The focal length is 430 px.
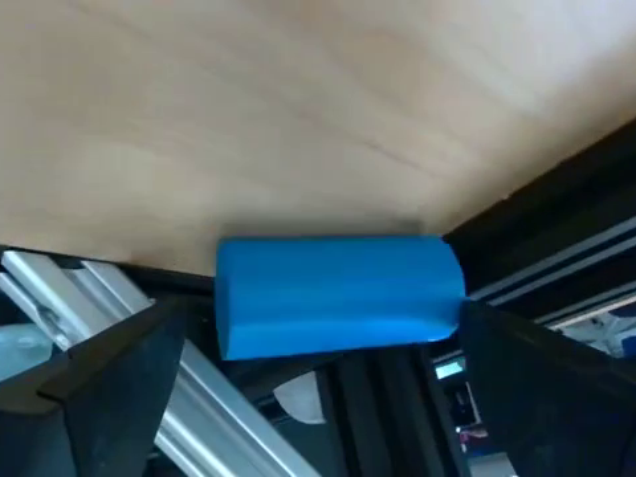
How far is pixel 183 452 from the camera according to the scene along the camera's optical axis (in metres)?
0.109

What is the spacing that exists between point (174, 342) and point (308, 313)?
0.032 metres

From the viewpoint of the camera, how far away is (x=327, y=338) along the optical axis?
0.106 meters

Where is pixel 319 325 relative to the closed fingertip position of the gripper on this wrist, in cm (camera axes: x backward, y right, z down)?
(0.6, -0.1, 0.1)

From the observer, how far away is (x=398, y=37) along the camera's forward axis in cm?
7.6

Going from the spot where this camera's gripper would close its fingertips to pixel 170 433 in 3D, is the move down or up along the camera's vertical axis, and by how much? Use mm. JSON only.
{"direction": "down", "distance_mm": 31}

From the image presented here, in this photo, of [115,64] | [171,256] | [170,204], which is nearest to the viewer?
[115,64]

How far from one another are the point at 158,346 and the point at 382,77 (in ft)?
0.226

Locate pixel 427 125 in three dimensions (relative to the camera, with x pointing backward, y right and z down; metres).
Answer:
(-0.097, 0.024, -0.025)

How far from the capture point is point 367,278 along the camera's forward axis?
108 mm

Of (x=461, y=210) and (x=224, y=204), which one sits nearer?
(x=224, y=204)

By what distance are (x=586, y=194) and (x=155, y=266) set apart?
126 mm

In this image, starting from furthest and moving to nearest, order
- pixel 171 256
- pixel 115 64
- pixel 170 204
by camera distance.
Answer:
pixel 171 256 → pixel 170 204 → pixel 115 64

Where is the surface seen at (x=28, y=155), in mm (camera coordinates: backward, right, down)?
(-84, -60, -17)

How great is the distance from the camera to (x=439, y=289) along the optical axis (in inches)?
4.43

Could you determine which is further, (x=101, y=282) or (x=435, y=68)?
(x=101, y=282)

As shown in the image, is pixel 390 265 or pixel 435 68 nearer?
pixel 435 68

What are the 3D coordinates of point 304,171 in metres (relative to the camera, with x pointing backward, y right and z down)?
(-0.104, -0.004, -0.016)

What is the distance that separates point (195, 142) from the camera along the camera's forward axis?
0.089m

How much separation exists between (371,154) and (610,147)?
5.9 cm

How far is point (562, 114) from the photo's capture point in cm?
10.2

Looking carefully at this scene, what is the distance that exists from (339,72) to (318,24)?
0.011 meters

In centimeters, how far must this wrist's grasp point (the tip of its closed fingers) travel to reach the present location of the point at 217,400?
3.9

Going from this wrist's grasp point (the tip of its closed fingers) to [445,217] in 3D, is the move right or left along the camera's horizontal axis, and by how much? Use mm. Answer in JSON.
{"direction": "right", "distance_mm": 38}

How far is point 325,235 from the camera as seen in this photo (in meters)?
0.134

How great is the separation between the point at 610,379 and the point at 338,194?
70 millimetres

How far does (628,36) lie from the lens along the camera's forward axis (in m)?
0.085
